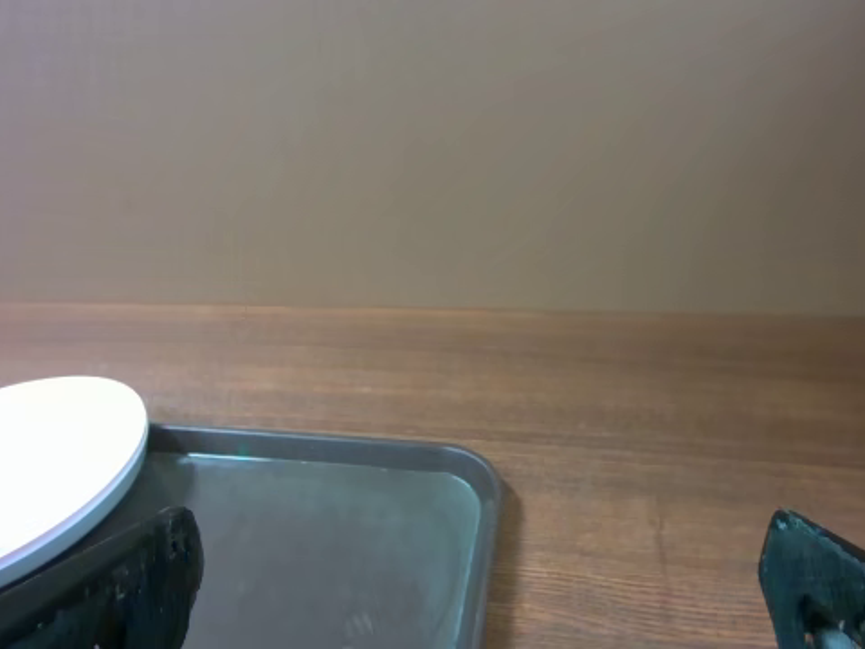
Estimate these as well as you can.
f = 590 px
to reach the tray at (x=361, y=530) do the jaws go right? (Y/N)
N
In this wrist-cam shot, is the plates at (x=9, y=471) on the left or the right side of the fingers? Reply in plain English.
Going by the photo, left.
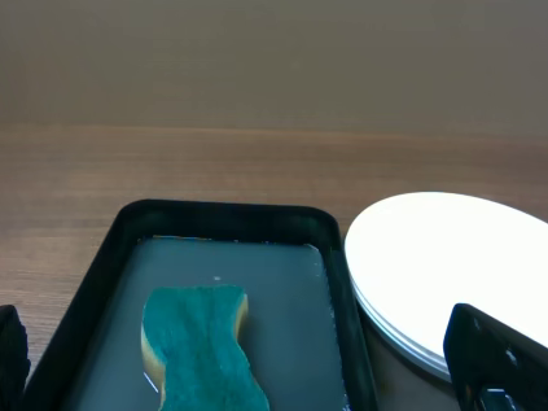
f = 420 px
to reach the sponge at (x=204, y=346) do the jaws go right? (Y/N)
N
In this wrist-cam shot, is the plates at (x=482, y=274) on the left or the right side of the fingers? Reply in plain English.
Going by the photo, right.
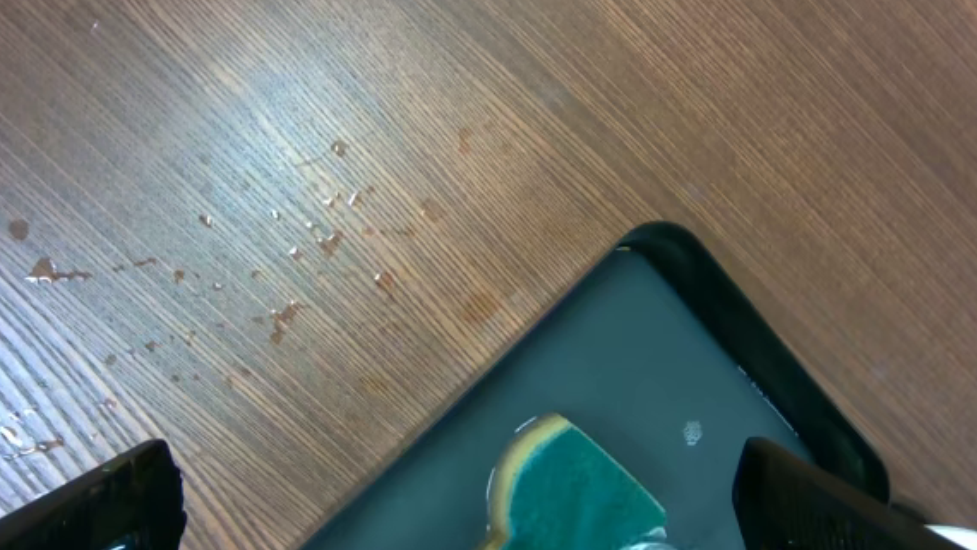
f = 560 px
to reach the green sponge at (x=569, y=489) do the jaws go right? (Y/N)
Y
